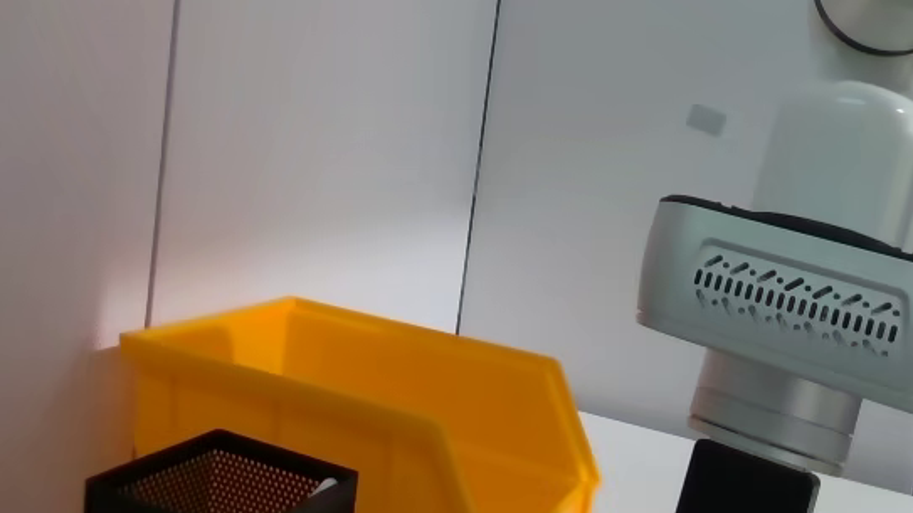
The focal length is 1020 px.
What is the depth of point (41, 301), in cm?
48.0
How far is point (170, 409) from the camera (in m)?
0.504
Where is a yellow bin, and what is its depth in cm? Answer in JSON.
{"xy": [434, 475], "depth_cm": 44.6}
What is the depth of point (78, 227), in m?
0.494
